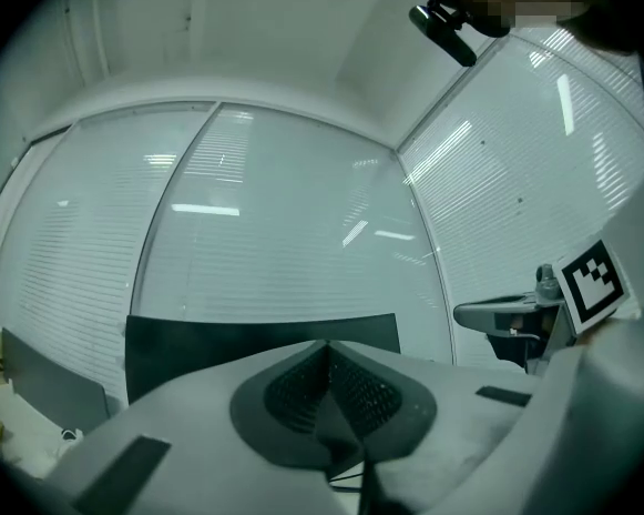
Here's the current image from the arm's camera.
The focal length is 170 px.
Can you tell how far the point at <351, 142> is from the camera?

Approximately 94.0 cm

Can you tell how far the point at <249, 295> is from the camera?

Approximately 45.4 cm

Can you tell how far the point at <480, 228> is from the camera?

Approximately 58.8 cm

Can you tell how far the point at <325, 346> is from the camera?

Approximately 9.7 cm

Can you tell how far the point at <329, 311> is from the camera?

Approximately 51.7 cm

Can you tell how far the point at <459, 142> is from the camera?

Approximately 65.3 cm

